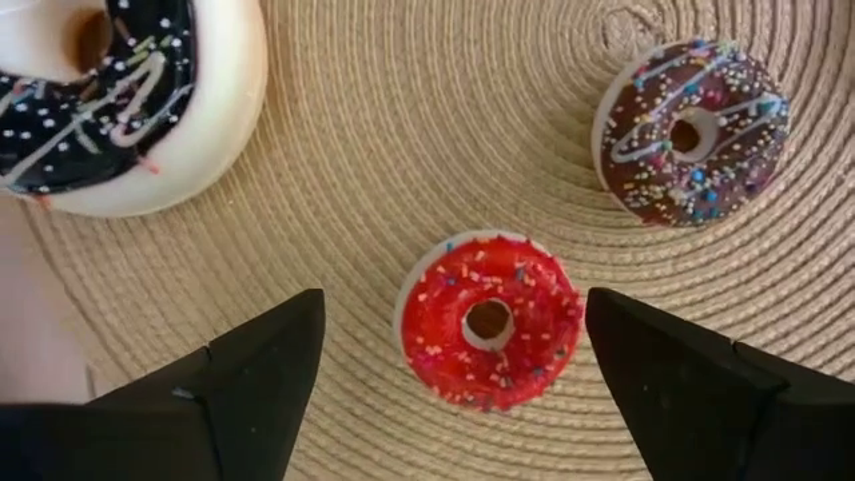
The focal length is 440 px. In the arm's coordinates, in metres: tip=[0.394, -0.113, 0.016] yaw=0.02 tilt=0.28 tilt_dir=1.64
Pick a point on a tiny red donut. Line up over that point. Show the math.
Tiny red donut: pixel (490, 321)
Going straight down, the gripper lands at: (466, 308)
Gap right in the image ~ 0.009 m
Gap up in the image ~ -0.006 m
Image right, in the arm's axes = (cos(yaw), sin(yaw)) = (cos(0.02), sin(0.02)) = (1.000, 0.020)
Image up, in the arm's axes = (-sin(yaw), cos(yaw)) = (-0.020, 1.000)
Move = gap right * image right + gap up * image up = 0.009 * (1.000, 0.020) + (-0.006) * (-0.020, 1.000) = (0.009, -0.006) m
Goal = tip + move = (0.394, -0.113) + (0.009, -0.006) = (0.403, -0.119) m
Length of the move = sqrt(0.009**2 + (-0.006)**2) = 0.011 m
Lined up before moving (within 0.02 m)? 0.011 < 0.02, so yes
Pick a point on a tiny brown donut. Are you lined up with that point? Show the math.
Tiny brown donut: pixel (691, 131)
Going straight down, the gripper lands at: (466, 308)
Gap right in the image ~ 0.062 m
Gap up in the image ~ 0.048 m
Image right, in the arm's axes = (cos(yaw), sin(yaw)) = (cos(0.02), sin(0.02)) = (1.000, 0.020)
Image up, in the arm's axes = (-sin(yaw), cos(yaw)) = (-0.020, 1.000)
Move = gap right * image right + gap up * image up = 0.062 * (1.000, 0.020) + 0.048 * (-0.020, 1.000) = (0.061, 0.049) m
Goal = tip + move = (0.394, -0.113) + (0.061, 0.049) = (0.455, -0.064) m
Length of the move = sqrt(0.061**2 + 0.049**2) = 0.078 m
Lined up (within 0.02 m)? 0.078 >= 0.02, so no
